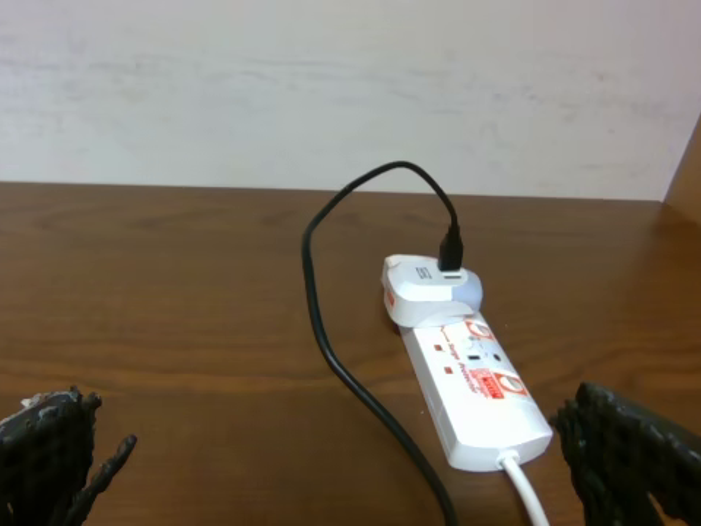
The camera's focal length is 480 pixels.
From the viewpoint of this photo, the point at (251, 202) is 573 mm away.
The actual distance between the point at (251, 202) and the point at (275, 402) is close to 318 mm.
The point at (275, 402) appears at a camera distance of 312 mm.
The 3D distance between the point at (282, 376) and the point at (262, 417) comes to 39 mm.
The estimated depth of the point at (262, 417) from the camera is 300 mm.
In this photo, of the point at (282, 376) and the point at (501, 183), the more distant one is the point at (501, 183).
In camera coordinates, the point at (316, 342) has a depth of 366 mm.
